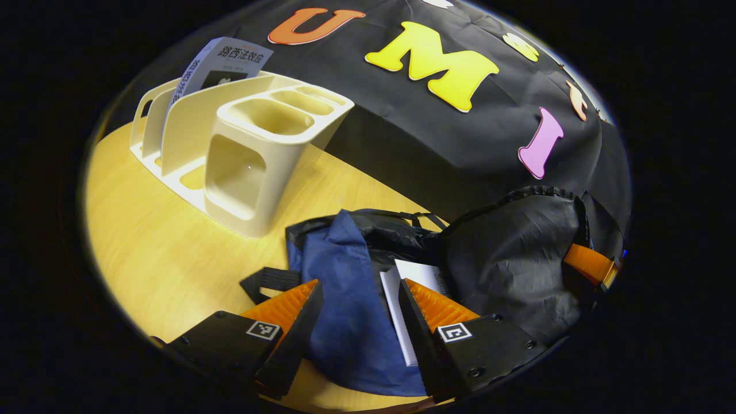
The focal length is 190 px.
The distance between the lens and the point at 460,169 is 484mm.
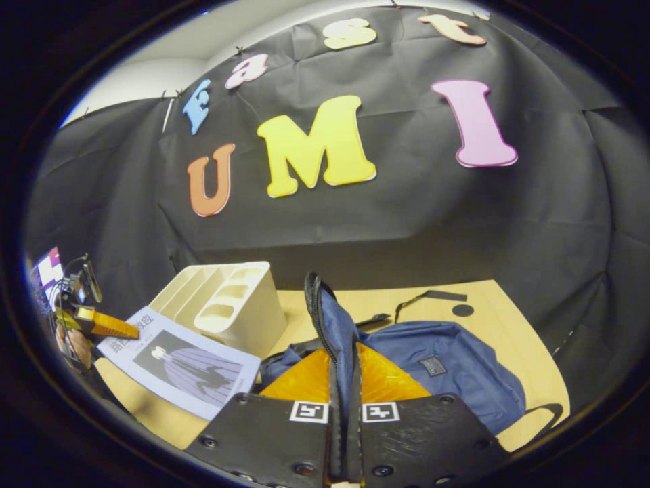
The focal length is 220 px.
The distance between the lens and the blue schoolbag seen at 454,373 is 244mm.
